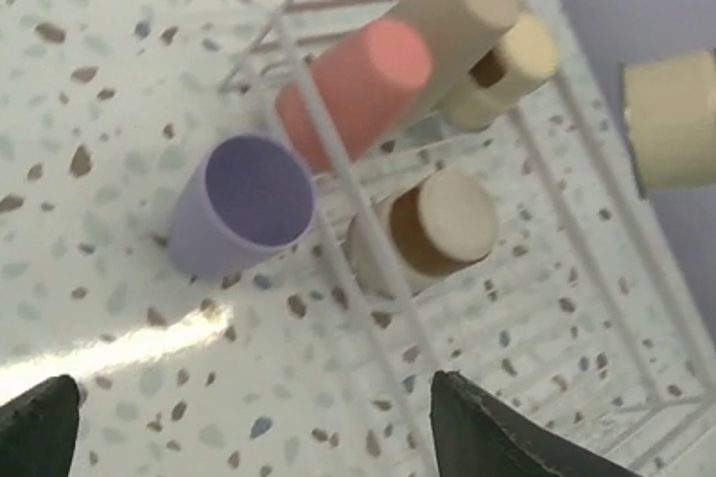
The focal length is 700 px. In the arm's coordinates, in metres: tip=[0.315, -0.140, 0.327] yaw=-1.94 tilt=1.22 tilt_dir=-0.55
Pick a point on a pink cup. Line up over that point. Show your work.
Pink cup: at (374, 74)
Where the gripper would land: (44, 464)
Gap right in the picture ≈ 0.152 m
Gap up in the picture ≈ 0.233 m
Picture right, in the arm's axes = (cos(yaw), sin(yaw)) = (cos(-1.94), sin(-1.94)) = (-0.361, -0.933)
Picture up, in the arm's axes = (-sin(yaw), cos(yaw)) = (0.933, -0.361)
Move = gap right × picture right + gap up × picture up = 0.152 × (-0.361, -0.933) + 0.233 × (0.933, -0.361) = (0.163, -0.226) m
Target = tip + move = (0.315, -0.140) + (0.163, -0.226) = (0.478, -0.366) m
Distance to move = √(0.163² + (-0.226)²) = 0.279 m
Lined up before the move (within 0.02 m)? 0.279 ≥ 0.02, so no
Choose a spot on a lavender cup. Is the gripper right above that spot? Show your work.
Lavender cup: at (244, 207)
Where the gripper would land: (44, 464)
Gap right in the picture ≈ 0.111 m
Gap up in the picture ≈ 0.176 m
Picture right, in the arm's axes = (cos(yaw), sin(yaw)) = (cos(-1.94), sin(-1.94)) = (-0.361, -0.933)
Picture up, in the arm's axes = (-sin(yaw), cos(yaw)) = (0.933, -0.361)
Move = gap right × picture right + gap up × picture up = 0.111 × (-0.361, -0.933) + 0.176 × (0.933, -0.361) = (0.124, -0.167) m
Target = tip + move = (0.315, -0.140) + (0.124, -0.167) = (0.439, -0.307) m
Distance to move = √(0.124² + (-0.167)²) = 0.208 m
Lined up (within 0.02 m)? 0.208 ≥ 0.02, so no
